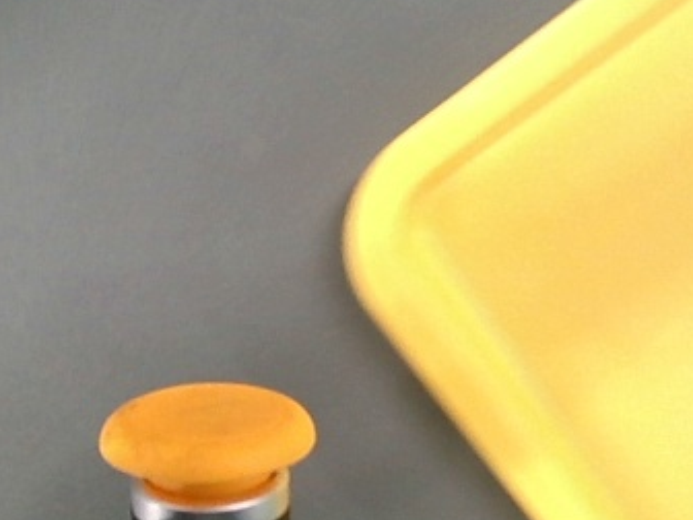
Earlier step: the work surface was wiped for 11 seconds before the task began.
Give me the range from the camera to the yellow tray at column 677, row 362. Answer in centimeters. Estimated at 28.1 centimeters.
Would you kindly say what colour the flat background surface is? Dark grey
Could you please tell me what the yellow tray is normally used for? Holding or carrying items
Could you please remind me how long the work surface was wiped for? The work surface was wiped for 11 seconds.
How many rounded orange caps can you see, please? Just one
